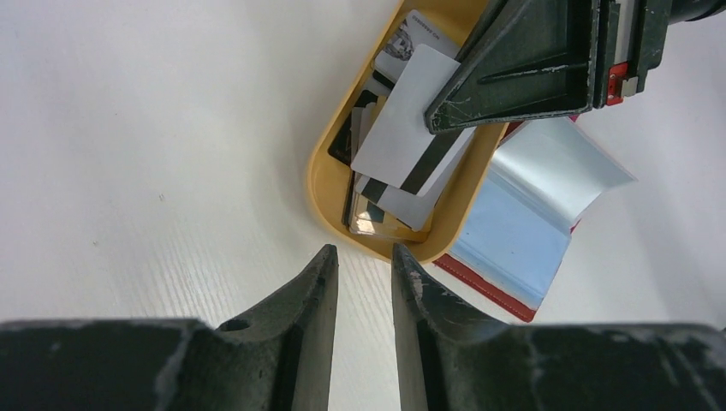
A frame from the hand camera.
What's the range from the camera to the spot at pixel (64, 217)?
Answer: 8.2 inches.
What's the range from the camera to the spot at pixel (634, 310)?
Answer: 12.5 inches.
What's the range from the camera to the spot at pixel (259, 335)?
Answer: 2.6 inches.
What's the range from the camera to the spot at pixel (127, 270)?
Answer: 8.4 inches.
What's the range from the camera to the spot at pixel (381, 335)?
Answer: 10.0 inches.
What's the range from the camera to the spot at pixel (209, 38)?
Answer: 9.3 inches.
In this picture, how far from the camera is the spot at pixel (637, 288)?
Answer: 12.6 inches.
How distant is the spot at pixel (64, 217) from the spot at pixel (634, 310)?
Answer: 16.8 inches.
